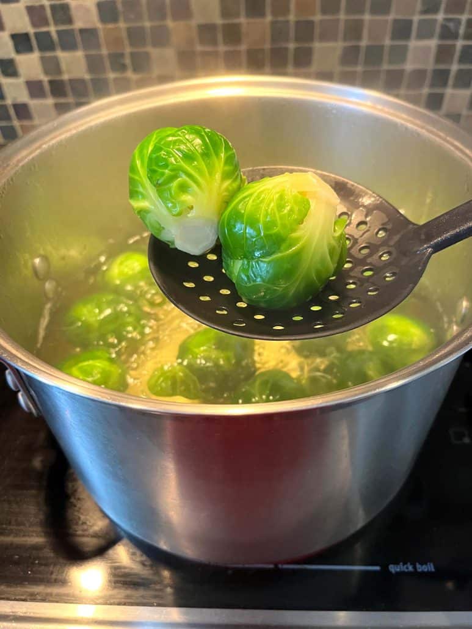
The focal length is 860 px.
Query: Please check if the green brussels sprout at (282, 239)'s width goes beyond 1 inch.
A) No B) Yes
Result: B
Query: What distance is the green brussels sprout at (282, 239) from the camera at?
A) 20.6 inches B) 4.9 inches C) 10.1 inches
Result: C
